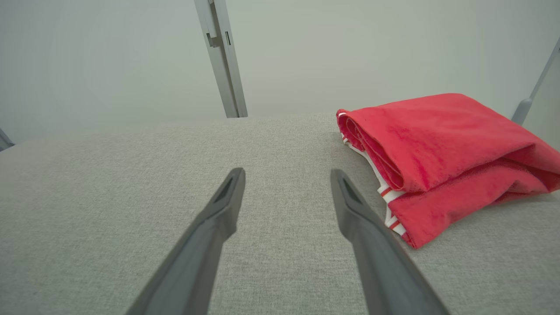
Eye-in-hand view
Input: In three-dimensional space, how far apart are the spot at (x=335, y=290) and the spot at (x=148, y=273)?
Output: 157 millimeters
Input: Seen from the camera, which is farther off, the spot at (x=148, y=273) or the spot at (x=382, y=129)?
Output: the spot at (x=382, y=129)
Input: Checking: how far is the spot at (x=449, y=102) from the spot at (x=62, y=175)?
Output: 562 millimeters
Input: What's the length of the vector from the spot at (x=382, y=129) to the spot at (x=255, y=189)?
Output: 150 millimeters
Input: depth check: the spot at (x=62, y=175) vs the spot at (x=255, y=189), which is farther
Output: the spot at (x=62, y=175)
